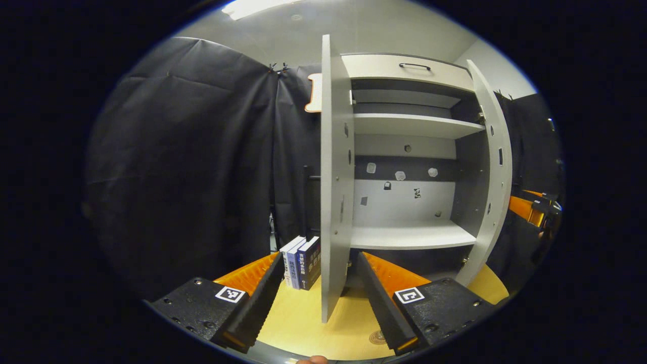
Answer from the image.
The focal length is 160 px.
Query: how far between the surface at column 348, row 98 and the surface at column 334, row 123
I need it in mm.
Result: 195
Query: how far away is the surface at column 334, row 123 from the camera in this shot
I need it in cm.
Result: 21.5
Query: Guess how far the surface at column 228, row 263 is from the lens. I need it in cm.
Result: 55.7
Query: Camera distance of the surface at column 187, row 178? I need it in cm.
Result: 39.7
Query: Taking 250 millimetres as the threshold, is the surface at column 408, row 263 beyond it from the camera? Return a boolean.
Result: true
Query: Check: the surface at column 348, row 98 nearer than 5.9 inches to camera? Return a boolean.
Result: false
